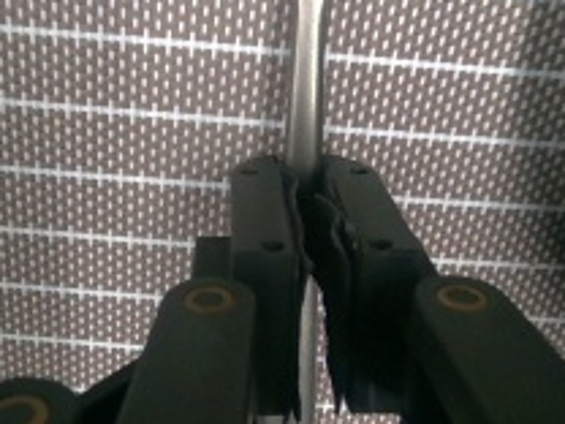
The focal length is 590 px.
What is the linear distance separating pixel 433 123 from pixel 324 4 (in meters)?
0.03

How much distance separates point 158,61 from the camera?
99 millimetres

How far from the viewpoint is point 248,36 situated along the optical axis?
98 millimetres

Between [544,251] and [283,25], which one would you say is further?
[544,251]

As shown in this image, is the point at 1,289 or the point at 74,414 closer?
the point at 74,414

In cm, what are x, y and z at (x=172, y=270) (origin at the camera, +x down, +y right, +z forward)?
(1.2, -2.2, 12.0)

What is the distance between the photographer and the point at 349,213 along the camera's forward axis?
80 mm

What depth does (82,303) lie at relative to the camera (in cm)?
12.3

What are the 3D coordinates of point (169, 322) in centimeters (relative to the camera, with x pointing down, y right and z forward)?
(1.2, -1.3, 6.6)

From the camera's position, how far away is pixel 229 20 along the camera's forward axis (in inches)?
3.81

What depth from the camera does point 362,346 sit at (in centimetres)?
7.9

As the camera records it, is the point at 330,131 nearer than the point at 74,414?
No

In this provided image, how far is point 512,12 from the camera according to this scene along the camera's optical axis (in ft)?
0.33

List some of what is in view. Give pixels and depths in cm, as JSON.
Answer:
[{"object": "fork", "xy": [311, 17], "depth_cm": 9.0}, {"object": "placemat", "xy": [9, 115], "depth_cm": 10.2}]

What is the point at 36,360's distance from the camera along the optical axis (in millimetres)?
129

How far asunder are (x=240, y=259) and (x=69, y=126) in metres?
0.05

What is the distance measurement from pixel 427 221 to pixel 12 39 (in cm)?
8.3

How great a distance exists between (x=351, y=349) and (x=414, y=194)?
4.5cm
